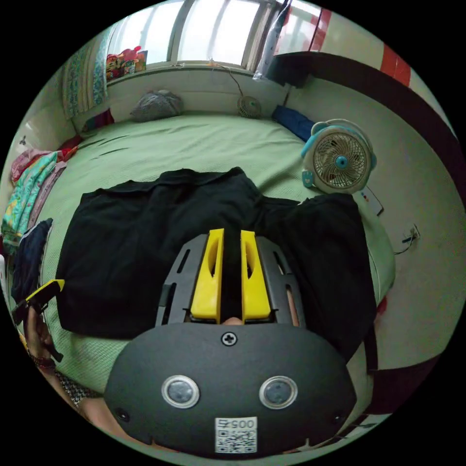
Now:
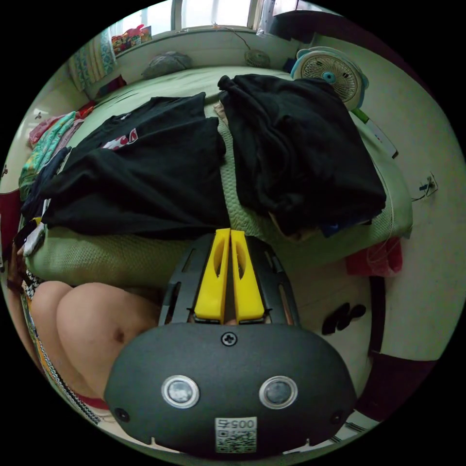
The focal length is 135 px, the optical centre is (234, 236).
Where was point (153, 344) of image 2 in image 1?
on the gripper
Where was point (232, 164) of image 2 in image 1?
hidden
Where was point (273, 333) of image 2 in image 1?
on the gripper
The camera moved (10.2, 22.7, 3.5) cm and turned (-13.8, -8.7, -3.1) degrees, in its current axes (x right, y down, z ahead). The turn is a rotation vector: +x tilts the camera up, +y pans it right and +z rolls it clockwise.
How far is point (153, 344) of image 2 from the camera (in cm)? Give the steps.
Match in image 1: it moves with the camera, so can't triangulate
Estimated depth ≈ 3.9 cm
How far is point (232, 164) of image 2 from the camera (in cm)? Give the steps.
Match in image 1: hidden, so can't triangulate
Estimated depth ≈ 18.4 cm
